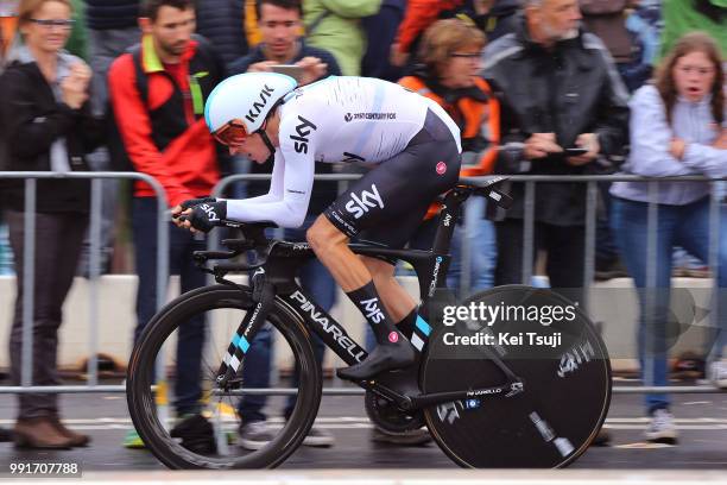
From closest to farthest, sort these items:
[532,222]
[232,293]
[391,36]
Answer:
[232,293]
[532,222]
[391,36]

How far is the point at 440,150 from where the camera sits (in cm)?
1260

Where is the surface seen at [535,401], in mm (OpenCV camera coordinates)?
(689, 636, 12820)

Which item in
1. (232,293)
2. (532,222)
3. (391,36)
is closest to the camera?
(232,293)

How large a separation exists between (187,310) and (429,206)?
1.17m

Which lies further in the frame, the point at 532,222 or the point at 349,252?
the point at 532,222

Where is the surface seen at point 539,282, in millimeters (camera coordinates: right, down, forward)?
(827, 187, 14984)

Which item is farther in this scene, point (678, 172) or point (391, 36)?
point (391, 36)

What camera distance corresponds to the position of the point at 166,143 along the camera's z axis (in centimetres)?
1458

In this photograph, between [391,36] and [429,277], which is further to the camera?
[391,36]

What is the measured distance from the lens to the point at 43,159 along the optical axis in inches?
569

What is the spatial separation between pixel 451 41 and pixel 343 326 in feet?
6.19

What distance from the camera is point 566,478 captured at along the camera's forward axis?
1055 cm

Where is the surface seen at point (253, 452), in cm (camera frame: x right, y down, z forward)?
(-43, 83, 1262)

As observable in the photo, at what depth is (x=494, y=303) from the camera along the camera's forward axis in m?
12.9

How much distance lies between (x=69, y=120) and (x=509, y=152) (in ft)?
6.61

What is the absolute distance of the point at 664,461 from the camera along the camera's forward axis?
13.9 meters

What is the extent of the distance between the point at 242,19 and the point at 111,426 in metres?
3.70

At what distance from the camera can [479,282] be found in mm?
14820

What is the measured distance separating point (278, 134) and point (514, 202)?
2633 millimetres

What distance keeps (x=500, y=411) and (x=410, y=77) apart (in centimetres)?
270

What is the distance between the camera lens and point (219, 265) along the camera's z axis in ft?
41.2

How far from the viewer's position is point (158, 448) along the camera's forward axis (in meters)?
12.4
